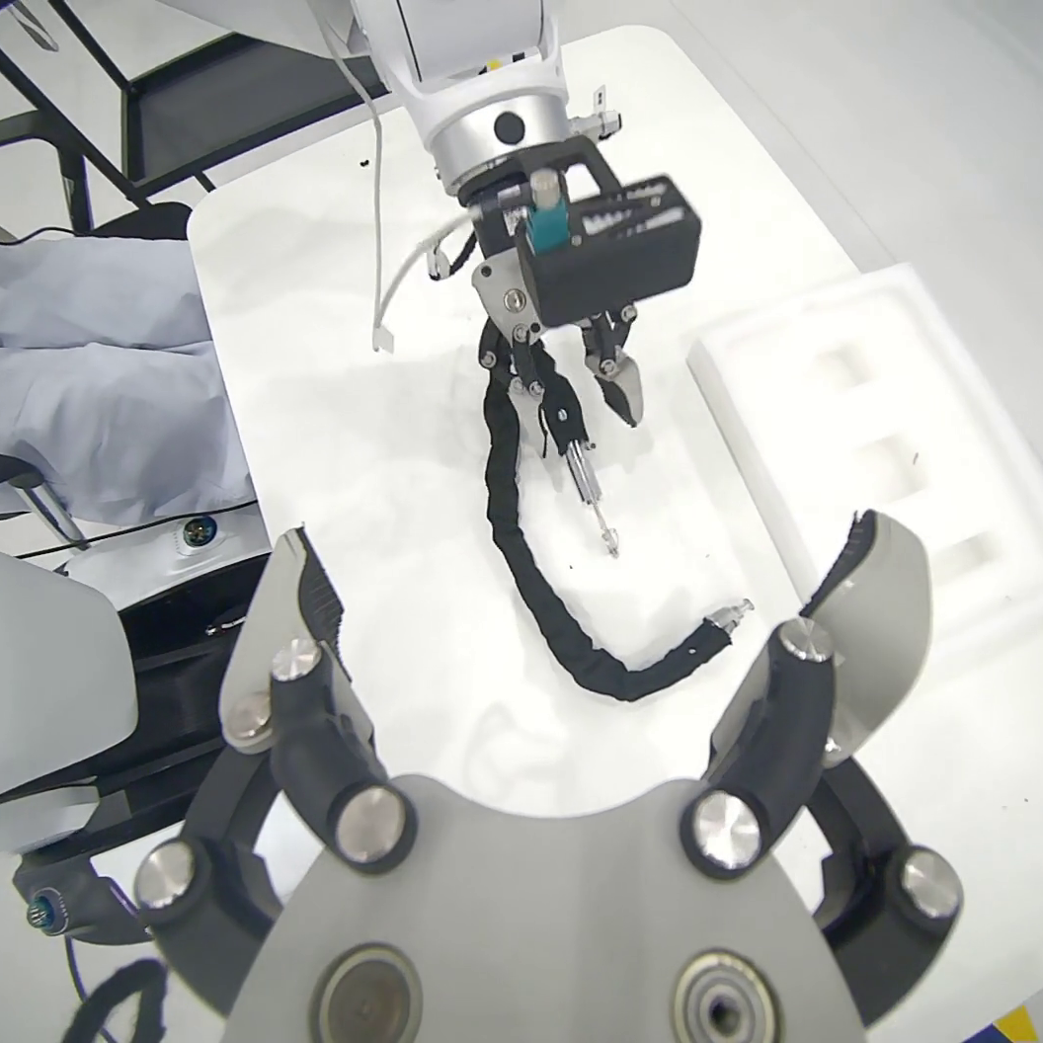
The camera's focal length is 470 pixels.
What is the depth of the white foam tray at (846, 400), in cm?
39.2
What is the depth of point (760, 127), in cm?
121.4
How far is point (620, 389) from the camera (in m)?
0.304
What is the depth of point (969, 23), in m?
1.288
